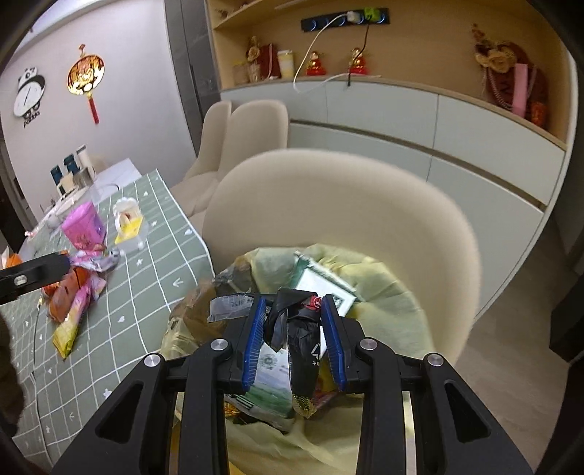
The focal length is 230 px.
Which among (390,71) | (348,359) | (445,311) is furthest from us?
(390,71)

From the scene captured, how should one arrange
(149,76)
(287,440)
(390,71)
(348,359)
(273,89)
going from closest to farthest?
(348,359) → (287,440) → (390,71) → (273,89) → (149,76)

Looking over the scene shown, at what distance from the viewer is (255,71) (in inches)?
40.45

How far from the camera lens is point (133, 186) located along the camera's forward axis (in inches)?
22.19

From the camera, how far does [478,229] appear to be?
0.536 metres

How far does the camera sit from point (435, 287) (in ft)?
0.592

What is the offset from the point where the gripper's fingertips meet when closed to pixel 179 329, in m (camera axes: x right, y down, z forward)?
(-0.096, 0.033, 0.035)

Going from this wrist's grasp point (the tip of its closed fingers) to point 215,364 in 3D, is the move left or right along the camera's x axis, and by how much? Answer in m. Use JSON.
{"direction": "left", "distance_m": 0.028}

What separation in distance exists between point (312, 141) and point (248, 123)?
28.1 centimetres

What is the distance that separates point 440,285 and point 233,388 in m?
0.195

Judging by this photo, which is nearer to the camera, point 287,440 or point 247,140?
point 287,440

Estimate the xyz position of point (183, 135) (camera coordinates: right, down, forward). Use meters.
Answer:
(-1.065, -1.072, 1.832)

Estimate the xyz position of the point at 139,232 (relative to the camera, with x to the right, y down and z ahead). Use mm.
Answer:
(-263, -22, 326)

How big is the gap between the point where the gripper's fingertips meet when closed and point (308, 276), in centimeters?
7.5

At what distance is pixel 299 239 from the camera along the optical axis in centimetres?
26.1

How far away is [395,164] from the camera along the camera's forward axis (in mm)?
668

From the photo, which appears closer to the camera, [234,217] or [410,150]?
[234,217]

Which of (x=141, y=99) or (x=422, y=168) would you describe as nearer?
(x=422, y=168)

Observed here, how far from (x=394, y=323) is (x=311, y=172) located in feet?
0.566

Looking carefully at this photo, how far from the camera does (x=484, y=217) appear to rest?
0.500m

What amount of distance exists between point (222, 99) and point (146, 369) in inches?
59.44

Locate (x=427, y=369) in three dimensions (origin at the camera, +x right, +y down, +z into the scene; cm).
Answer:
(4.8, 4.4, 6.0)

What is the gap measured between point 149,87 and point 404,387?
234.3 centimetres

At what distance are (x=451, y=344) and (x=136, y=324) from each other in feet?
1.167

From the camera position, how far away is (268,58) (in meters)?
1.010

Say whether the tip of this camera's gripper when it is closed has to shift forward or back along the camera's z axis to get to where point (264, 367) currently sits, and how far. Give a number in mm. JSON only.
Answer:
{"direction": "forward", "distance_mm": 41}

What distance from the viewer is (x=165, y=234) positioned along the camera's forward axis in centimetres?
34.8
